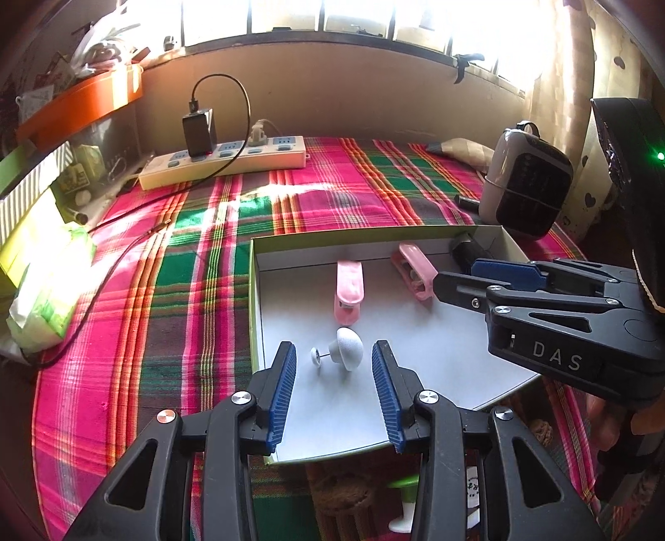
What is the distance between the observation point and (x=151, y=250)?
21.3cm

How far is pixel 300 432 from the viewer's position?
0.124 metres

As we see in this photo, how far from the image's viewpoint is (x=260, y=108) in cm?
42.9

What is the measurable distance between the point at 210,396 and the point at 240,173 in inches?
11.44

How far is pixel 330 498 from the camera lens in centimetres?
8.3

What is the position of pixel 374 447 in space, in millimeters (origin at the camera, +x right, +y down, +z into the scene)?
(19, 78, 93)

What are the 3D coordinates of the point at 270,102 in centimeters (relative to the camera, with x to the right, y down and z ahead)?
(-12.3, -33.7, 42.4)

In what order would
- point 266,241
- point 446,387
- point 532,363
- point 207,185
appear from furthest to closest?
point 207,185 > point 266,241 > point 446,387 > point 532,363

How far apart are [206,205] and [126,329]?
0.170 meters

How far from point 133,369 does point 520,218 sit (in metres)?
0.414

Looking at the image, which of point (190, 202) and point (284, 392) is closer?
point (284, 392)

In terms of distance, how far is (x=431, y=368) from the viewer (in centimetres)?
15.7

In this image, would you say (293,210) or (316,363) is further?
(293,210)

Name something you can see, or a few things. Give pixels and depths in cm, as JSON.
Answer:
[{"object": "shallow box", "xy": [254, 316], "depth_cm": 14.5}, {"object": "white knob", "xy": [348, 347], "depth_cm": 13.9}]

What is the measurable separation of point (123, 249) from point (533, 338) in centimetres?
33.3

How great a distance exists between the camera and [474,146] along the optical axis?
15.72 inches

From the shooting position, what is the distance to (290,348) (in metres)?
0.109

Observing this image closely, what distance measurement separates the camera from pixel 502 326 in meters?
0.076
